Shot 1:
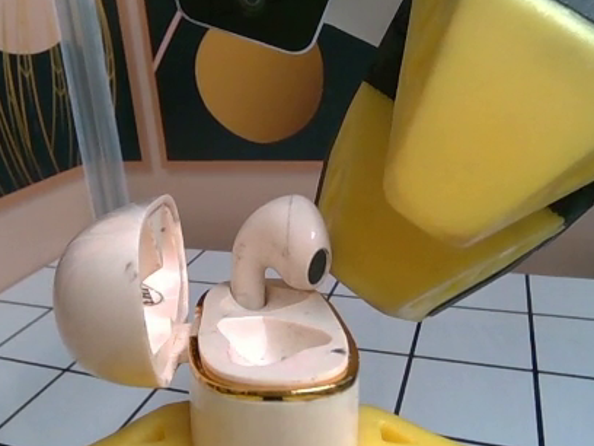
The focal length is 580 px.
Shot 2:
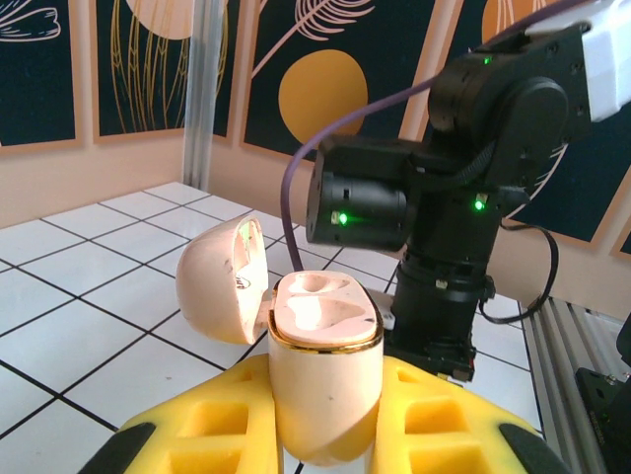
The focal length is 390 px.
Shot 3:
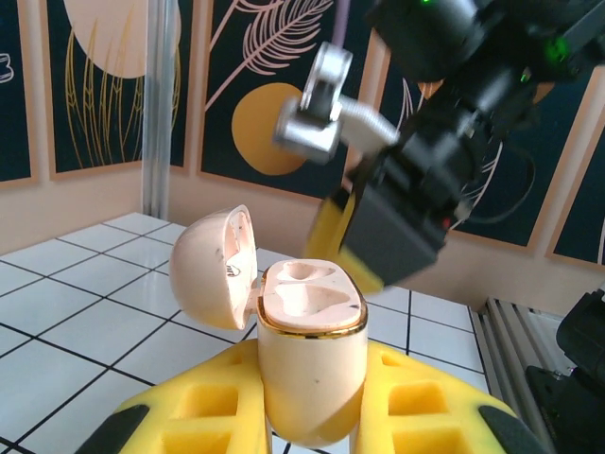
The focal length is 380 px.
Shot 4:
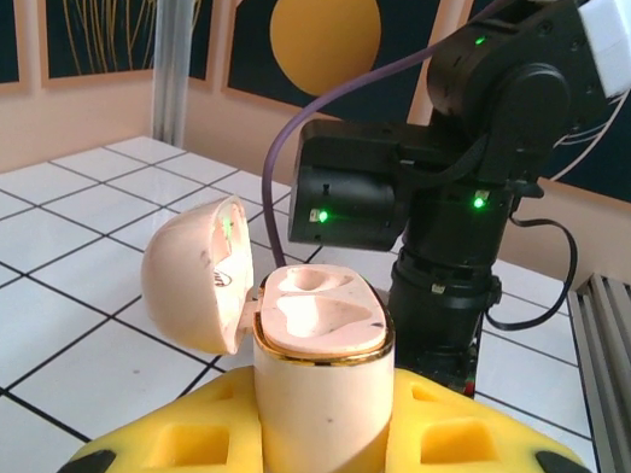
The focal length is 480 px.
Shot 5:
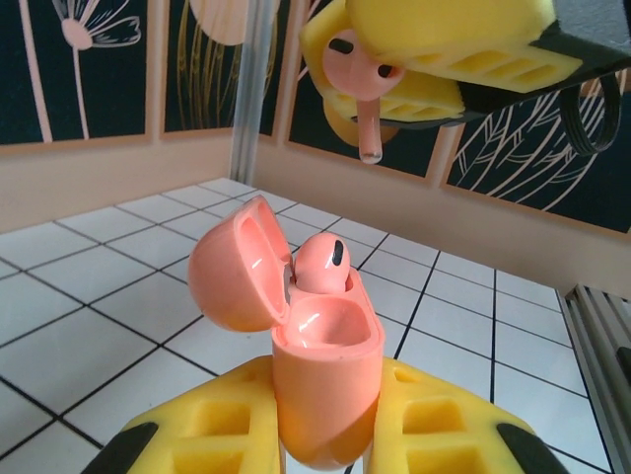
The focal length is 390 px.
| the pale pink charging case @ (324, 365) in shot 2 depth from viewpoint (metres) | 0.06 |
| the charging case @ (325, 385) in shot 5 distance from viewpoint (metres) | 0.06 |
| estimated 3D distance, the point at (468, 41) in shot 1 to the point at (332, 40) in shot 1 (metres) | 0.65 |
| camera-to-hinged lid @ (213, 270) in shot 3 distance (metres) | 0.08 |
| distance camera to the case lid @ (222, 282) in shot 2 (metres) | 0.07 |
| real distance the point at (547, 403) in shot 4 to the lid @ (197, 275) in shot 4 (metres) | 0.44 |
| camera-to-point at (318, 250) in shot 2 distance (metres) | 0.66 |
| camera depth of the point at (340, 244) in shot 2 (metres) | 0.24 |
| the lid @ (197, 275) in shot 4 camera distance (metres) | 0.07 |
